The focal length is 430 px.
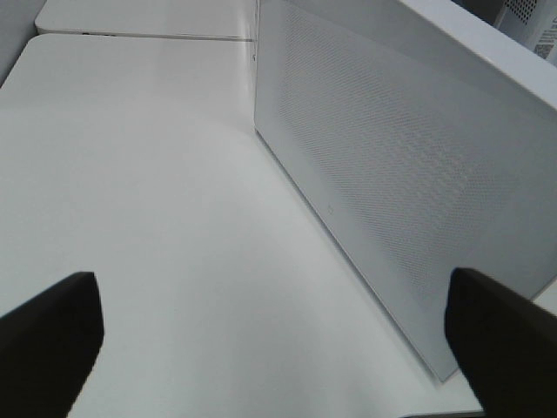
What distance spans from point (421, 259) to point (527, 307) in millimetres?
234

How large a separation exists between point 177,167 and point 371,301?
0.843ft

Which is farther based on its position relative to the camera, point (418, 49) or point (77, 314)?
point (418, 49)

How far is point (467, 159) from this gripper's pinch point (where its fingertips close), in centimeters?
17.9

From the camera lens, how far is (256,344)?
36.1 centimetres

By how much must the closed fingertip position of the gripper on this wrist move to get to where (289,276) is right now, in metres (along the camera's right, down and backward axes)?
(0.012, 0.050, -0.284)

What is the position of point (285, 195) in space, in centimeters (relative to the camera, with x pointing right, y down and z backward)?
(0.9, 0.6, -47.2)

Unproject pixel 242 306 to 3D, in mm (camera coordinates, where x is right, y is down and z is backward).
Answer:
(-31, 103, -383)

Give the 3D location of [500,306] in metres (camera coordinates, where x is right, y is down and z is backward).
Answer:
(0.050, 0.026, -0.097)

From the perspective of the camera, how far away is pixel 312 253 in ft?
1.387

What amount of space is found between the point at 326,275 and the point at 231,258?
93 mm

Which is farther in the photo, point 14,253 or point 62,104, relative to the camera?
point 62,104

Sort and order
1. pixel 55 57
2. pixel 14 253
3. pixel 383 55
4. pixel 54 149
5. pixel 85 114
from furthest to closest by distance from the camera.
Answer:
pixel 55 57, pixel 85 114, pixel 54 149, pixel 14 253, pixel 383 55

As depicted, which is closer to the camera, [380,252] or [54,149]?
[380,252]

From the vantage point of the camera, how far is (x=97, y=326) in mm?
117

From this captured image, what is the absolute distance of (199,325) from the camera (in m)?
0.369

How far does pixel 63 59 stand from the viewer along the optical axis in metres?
0.624

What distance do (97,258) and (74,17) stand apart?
47.9 cm

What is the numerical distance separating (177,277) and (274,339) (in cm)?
10.6

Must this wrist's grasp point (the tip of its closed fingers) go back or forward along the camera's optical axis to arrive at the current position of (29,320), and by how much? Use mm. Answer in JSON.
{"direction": "back", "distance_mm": 31}

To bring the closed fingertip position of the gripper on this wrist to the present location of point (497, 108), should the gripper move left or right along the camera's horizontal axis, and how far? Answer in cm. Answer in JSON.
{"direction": "right", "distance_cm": 11.4}

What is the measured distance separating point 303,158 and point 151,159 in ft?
0.593

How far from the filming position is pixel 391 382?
34.5 cm

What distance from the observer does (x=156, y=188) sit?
470 millimetres

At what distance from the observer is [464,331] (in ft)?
0.369

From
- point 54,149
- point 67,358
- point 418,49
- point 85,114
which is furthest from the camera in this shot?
point 85,114

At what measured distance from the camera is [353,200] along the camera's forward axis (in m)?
0.381
